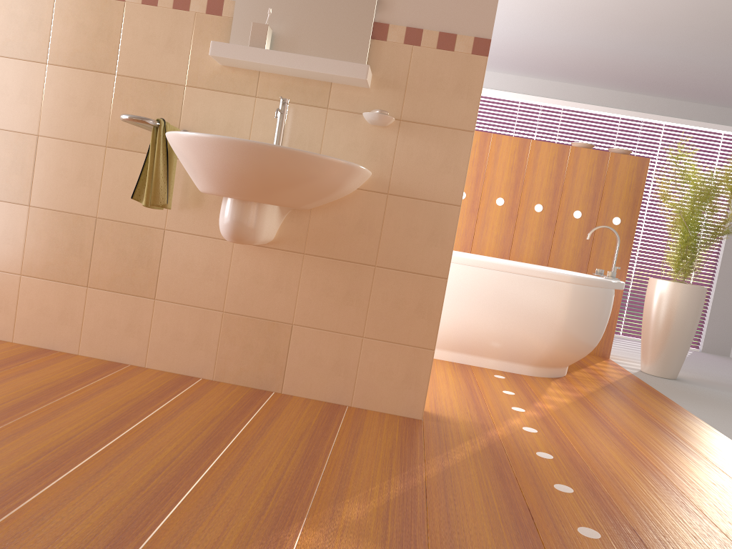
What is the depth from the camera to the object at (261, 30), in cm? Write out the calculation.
Edges: (270, 8), (264, 49)
Actual span across the view ≈ 14.5 cm
Span in the image = √((270 - 264)² + (49 - 8)²) = 41 px
Focal length ≈ 630 px
Distance from the camera = focal length · actual span / span in the image = 630 · 14.5 / 41 = 222.8 cm
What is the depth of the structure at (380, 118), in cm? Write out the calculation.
Edges: (362, 114), (394, 120)
Actual span across the view ≈ 11.5 cm
Span in the image = √((394 - 362)² + (120 - 114)²) = 33 px
Distance from the camera = focal length · actual span / span in the image = 630 · 11.5 / 33 = 219.5 cm
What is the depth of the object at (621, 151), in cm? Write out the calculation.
Edges: (608, 149), (631, 152)
Actual span across the view ≈ 17.3 cm
Span in the image = √((631 - 608)² + (152 - 149)²) = 23 px
Distance from the camera = focal length · actual span / span in the image = 630 · 17.3 / 23 = 473.9 cm
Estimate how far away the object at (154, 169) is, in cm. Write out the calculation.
Edges: (164, 119), (149, 208)
Actual span across the view ≈ 31.0 cm
Span in the image = √((164 - 149)² + (208 - 119)²) = 90 px
Distance from the camera = focal length · actual span / span in the image = 630 · 31.0 / 90 = 217.0 cm
